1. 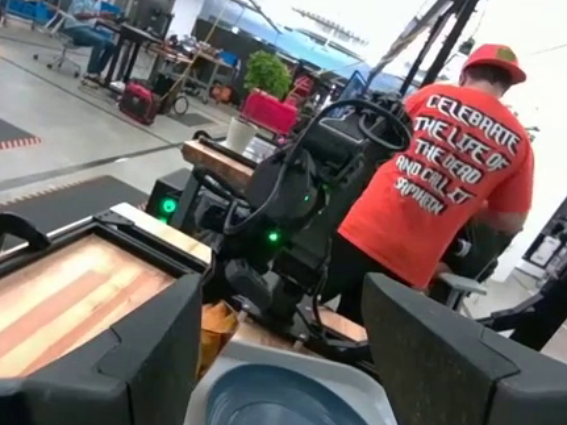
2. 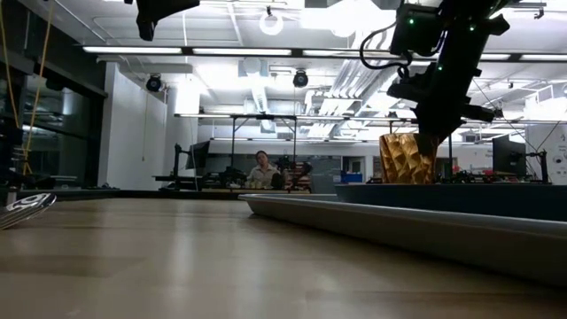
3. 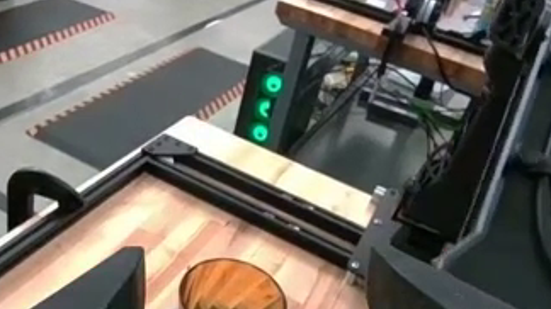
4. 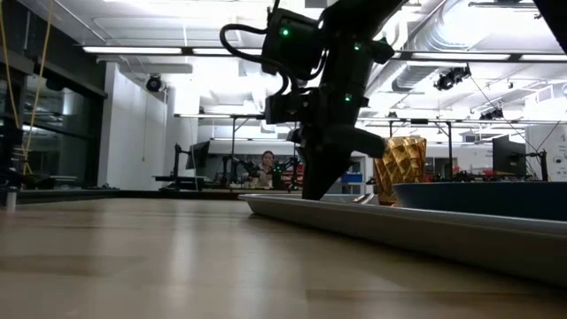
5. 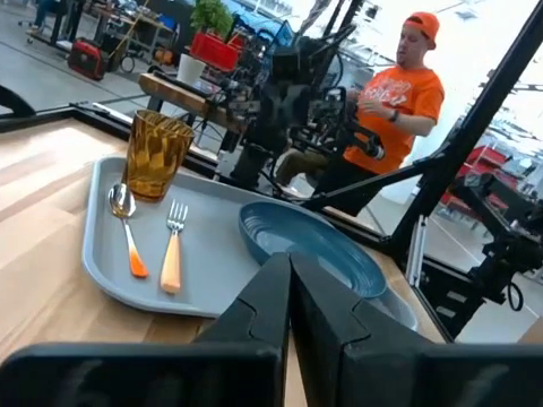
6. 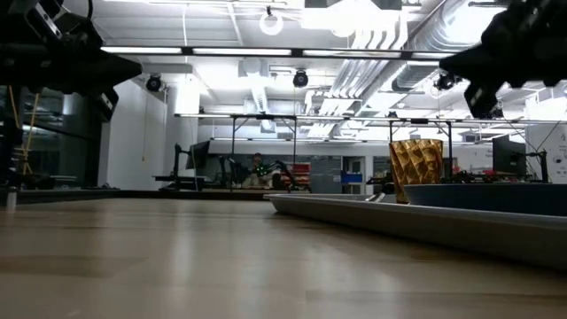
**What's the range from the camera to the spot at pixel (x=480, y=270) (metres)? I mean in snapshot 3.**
approx. 0.27 m

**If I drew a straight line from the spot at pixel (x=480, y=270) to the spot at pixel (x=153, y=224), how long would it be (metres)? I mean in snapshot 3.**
approx. 0.48 m

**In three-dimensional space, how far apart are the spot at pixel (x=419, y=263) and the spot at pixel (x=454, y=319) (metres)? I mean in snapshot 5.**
approx. 0.22 m

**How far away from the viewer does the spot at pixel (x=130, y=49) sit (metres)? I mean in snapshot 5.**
approx. 5.48 m

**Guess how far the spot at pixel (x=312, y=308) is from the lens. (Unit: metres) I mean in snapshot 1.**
approx. 0.78 m

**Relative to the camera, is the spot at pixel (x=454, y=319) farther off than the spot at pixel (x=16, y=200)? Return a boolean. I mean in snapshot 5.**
true

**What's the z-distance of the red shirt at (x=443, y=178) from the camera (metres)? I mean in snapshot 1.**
approx. 1.28 m

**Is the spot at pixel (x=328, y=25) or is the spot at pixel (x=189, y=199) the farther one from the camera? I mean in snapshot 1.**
the spot at pixel (x=328, y=25)

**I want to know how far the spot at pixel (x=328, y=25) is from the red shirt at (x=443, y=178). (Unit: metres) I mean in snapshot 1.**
approx. 4.56 m

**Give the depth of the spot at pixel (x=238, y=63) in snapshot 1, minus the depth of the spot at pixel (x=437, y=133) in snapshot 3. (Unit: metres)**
2.63 m

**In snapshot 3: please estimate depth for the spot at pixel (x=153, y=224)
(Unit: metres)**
approx. 0.68 m

